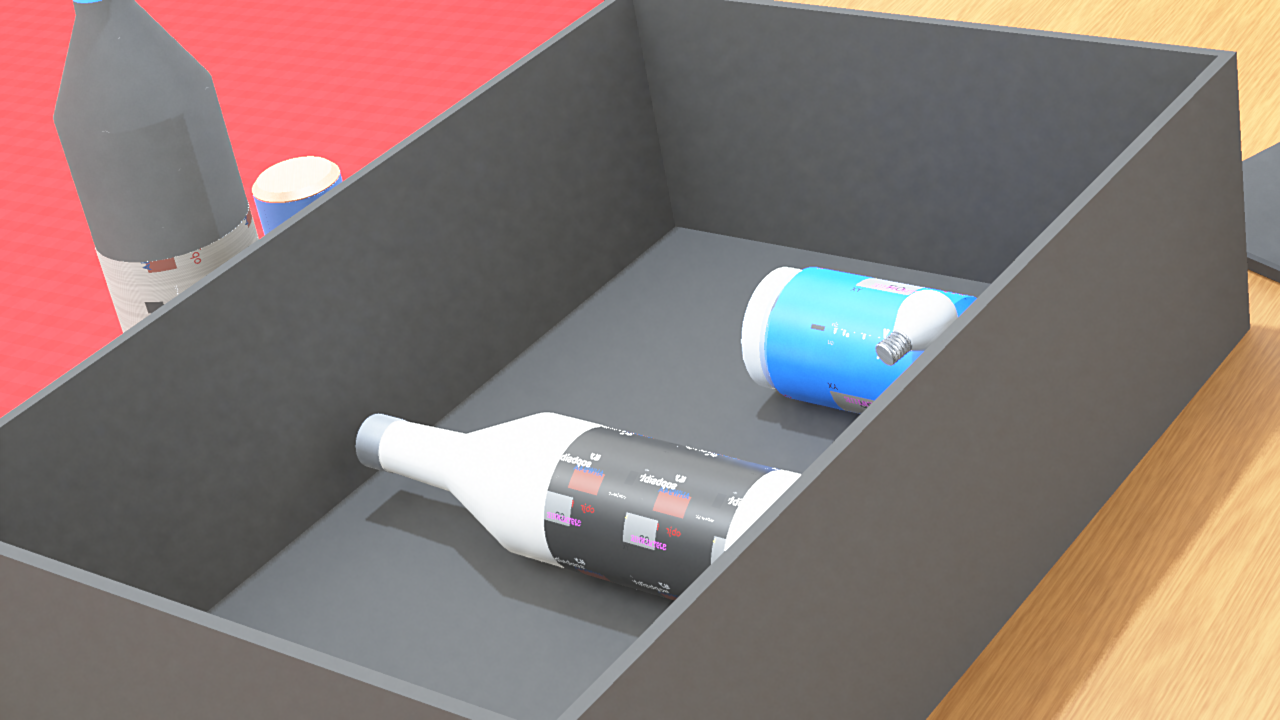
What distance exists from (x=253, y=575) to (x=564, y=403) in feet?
0.70

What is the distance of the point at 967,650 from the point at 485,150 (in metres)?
0.44

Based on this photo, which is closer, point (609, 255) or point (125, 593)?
point (125, 593)

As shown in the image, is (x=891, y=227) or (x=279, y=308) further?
(x=891, y=227)

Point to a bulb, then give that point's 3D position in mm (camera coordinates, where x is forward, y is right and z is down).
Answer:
(917, 325), at (1216, 142, -18)

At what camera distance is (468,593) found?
1.24 metres

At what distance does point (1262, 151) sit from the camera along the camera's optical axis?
1478 millimetres

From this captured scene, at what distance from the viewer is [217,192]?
1.29 metres

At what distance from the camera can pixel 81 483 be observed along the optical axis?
117.6cm

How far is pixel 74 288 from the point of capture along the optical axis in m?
3.66

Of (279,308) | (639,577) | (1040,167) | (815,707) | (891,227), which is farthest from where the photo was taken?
(891,227)

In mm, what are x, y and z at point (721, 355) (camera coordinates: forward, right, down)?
(1398, 48, -3)

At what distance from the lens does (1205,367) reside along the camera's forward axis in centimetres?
128.6

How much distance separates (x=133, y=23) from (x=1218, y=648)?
2.092 feet

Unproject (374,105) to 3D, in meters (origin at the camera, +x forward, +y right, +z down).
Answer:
(4.068, -0.455, -0.436)

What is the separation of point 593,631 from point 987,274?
1.217 feet

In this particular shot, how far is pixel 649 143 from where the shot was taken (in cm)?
150.8

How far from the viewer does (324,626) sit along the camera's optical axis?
1233 mm
